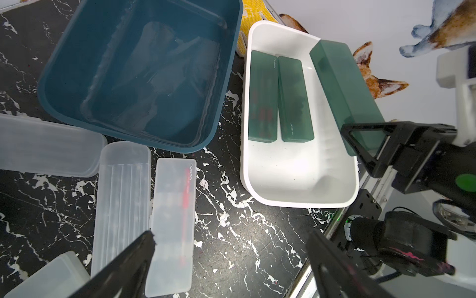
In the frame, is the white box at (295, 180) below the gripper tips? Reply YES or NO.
NO.
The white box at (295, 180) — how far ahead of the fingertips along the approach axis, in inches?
9.2 inches or so.
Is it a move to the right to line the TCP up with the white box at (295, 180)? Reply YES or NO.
YES
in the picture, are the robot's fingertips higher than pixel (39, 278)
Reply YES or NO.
YES.
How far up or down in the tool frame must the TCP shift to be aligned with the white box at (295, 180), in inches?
For the arm to point straight at the white box at (295, 180), its up/down shift in the gripper's own frame is 5.7 inches down.
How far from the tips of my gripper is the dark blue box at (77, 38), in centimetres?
About 35.4 centimetres from the dark blue box at (77, 38).
